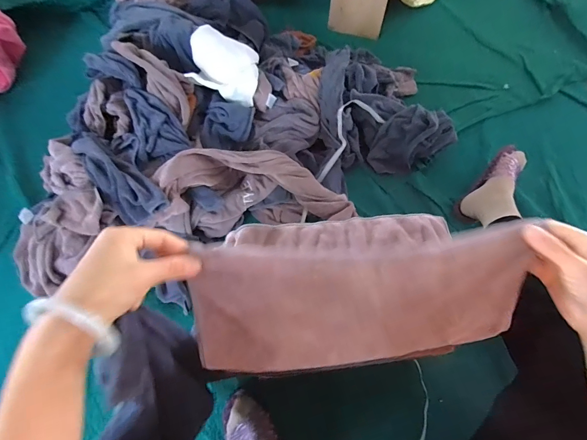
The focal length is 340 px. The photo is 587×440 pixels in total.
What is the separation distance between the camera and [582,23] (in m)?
1.12

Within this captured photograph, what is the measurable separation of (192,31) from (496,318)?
792 mm

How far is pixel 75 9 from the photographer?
1.09 meters

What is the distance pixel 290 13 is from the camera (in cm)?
115.6

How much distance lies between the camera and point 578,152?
0.90 m

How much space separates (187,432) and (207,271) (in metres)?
0.33

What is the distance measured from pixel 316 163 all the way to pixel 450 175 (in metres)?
0.35

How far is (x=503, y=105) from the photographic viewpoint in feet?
3.18

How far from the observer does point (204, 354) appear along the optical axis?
1.157ft

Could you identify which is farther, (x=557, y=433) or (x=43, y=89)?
(x=43, y=89)

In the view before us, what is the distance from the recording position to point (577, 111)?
38.38 inches

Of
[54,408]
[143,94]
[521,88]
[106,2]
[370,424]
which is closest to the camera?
[54,408]

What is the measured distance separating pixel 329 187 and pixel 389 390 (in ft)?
1.47

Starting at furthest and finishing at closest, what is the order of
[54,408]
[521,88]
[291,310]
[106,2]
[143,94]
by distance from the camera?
1. [106,2]
2. [521,88]
3. [143,94]
4. [291,310]
5. [54,408]

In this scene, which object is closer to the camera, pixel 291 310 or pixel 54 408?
pixel 54 408

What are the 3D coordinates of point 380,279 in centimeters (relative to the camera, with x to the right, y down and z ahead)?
(8.4, 5.7, 32.6)

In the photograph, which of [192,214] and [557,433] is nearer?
[557,433]

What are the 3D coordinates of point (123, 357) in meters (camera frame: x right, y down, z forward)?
(-0.139, 0.113, 0.287)

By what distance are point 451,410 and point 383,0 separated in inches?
43.02

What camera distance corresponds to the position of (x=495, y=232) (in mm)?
338

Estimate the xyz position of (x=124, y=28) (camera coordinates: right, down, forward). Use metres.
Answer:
(-0.393, -0.448, 0.817)

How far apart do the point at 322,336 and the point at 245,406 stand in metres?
0.35

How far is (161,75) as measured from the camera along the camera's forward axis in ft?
2.31
